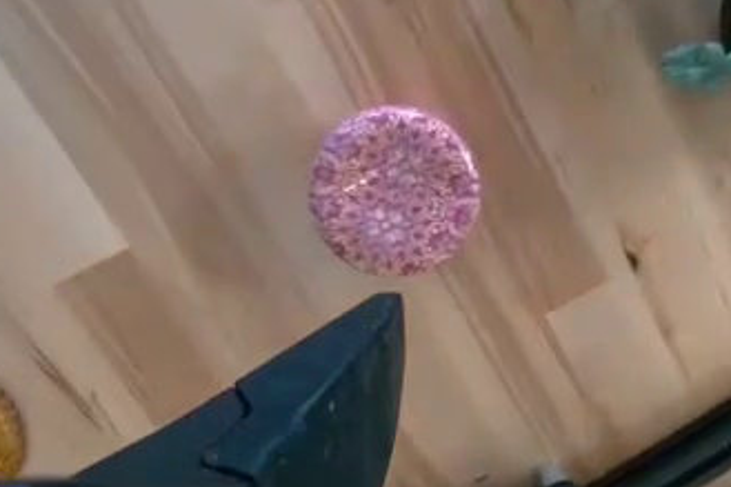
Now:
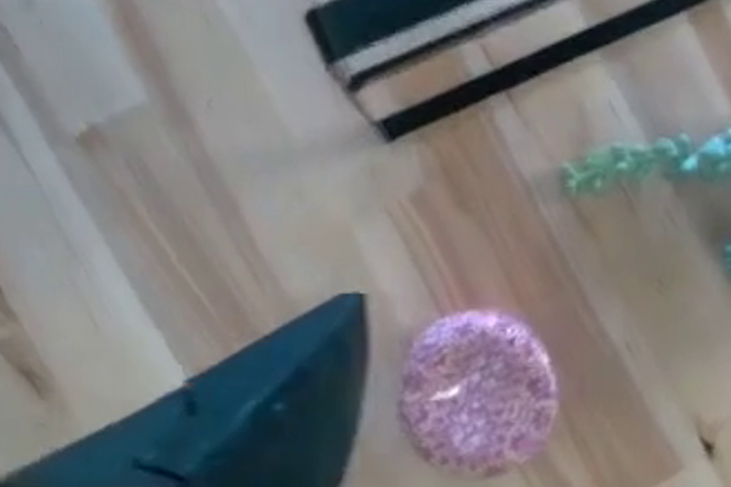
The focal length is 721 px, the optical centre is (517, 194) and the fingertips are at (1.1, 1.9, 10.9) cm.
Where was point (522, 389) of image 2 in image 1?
[442, 185]
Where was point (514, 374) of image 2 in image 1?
[434, 169]
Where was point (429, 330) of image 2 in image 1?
[344, 122]
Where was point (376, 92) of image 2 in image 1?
out of view
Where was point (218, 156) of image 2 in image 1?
out of view
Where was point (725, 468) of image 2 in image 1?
[648, 280]
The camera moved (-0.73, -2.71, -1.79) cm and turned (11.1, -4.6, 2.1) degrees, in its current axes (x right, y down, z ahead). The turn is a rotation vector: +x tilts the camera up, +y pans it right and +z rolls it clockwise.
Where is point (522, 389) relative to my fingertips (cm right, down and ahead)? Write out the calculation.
Match in image 1: (442, 185)
Lens distortion: small
Corrected for the turn = (442, 185) rotated by (-11.1, 4.6, -2.1) degrees = (502, 328)
Parallax in y = 328 - 389 = -61 px
Pixels from centre = 328 - 194 = 134 px
Depth = (focal length × move down - pixels from centre × move ahead) / parallax = (721 × (-2.71) - 134 × (-1.79)) / (-61) = (-1953.91 - (-239.86)) / (-61) = -1714.05 / (-61) = 28.1 cm
Right of the camera = (x - centre x) × depth / focal length = (522 - 517) × 28.1 / 721 = 0.2 cm
Down from the camera = (y - centre y) × depth / focal length = (389 - 194) × 28.1 / 721 = 7.6 cm
Offset = (right, down, depth) - fingertips = (0.2, 7.6, 28.1) - (1.1, 1.9, 10.9) = (-0.9, 5.7, 17.2) cm
Would the fingertips close on that exact spot? no
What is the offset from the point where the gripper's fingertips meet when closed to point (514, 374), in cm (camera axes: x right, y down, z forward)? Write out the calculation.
Match in image 1: (434, 169)
Lens distortion: small
Corrected for the turn = (434, 169) rotated by (-11.1, 4.6, -2.1) degrees = (493, 311)
Parallax in y = 311 - 374 = -63 px
Pixels from centre = 311 - 194 = 117 px
Depth = (focal length × move down - pixels from centre × move ahead) / parallax = (721 × (-2.71) - 117 × (-1.79)) / (-63) = (-1953.91 - (-209.43)) / (-63) = -1744.48 / (-63) = 27.7 cm
Right of the camera = (x - centre x) × depth / focal length = (514 - 517) × 27.7 / 721 = -0.1 cm
Down from the camera = (y - centre y) × depth / focal length = (374 - 194) × 27.7 / 721 = 6.9 cm
Offset = (right, down, depth) - fingertips = (-0.1, 6.9, 27.7) - (1.1, 1.9, 10.9) = (-1.2, 5.0, 16.8) cm
Would the fingertips close on that exact spot? no
